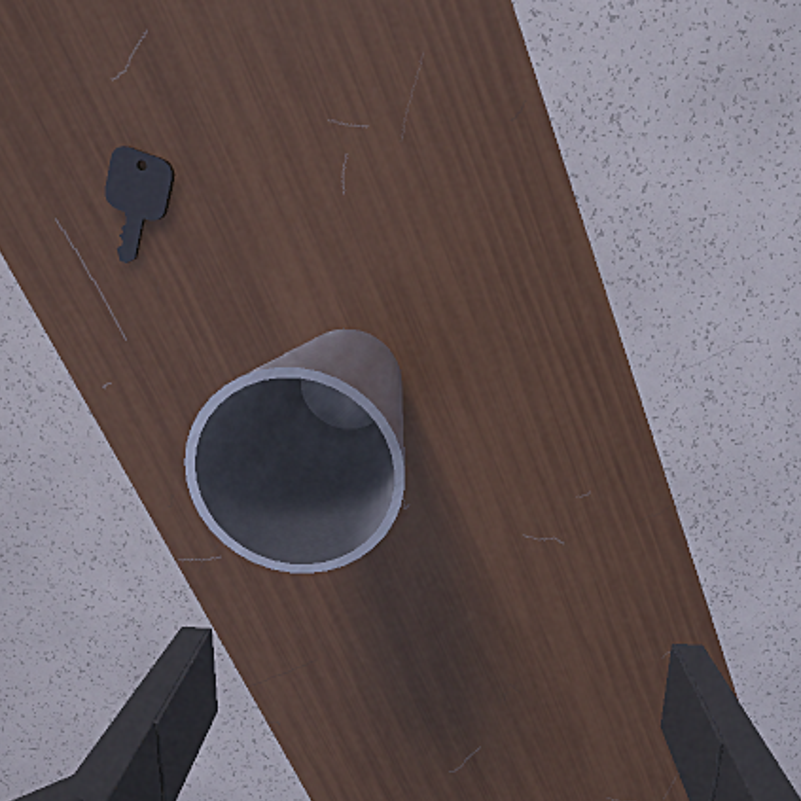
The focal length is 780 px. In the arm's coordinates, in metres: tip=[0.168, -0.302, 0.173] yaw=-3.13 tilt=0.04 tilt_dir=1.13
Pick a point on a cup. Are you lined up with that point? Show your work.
Cup: at (303, 455)
Going straight down, the gripper lands at: (455, 417)
Offset right in the picture ≈ -0.059 m
Offset up in the picture ≈ -0.005 m
Picture right, in the arm's axes = (cos(yaw), sin(yaw)) = (cos(-3.13), sin(-3.13)) = (-1.000, -0.012)
Picture up, in the arm's axes = (-sin(yaw), cos(yaw)) = (0.012, -1.000)
Move = offset right × picture right + offset up × picture up = -0.059 × (-1.000, -0.012) + (-0.005) × (0.012, -1.000) = (0.059, 0.006) m
Goal = tip + move = (0.168, -0.302) + (0.059, 0.006) = (0.227, -0.296) m
Length of the move = √(0.059² + 0.006²) = 0.059 m
Lined up (within 0.02 m)? 0.059 ≥ 0.02, so no
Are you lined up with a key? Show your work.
Key: at (137, 194)
Going straight down, the gripper lands at: (455, 417)
Offset right in the picture ≈ -0.130 m
Offset up in the picture ≈ 0.090 m
Picture right, in the arm's axes = (cos(yaw), sin(yaw)) = (cos(-3.13), sin(-3.13)) = (-1.000, -0.012)
Picture up, in the arm's axes = (-sin(yaw), cos(yaw)) = (0.012, -1.000)
Move = offset right × picture right + offset up × picture up = -0.130 × (-1.000, -0.012) + 0.090 × (0.012, -1.000) = (0.131, -0.088) m
Goal = tip + move = (0.168, -0.302) + (0.131, -0.088) = (0.299, -0.390) m
Length of the move = √(0.131² + (-0.088)²) = 0.158 m
Lined up (within 0.02 m)? 0.158 ≥ 0.02, so no
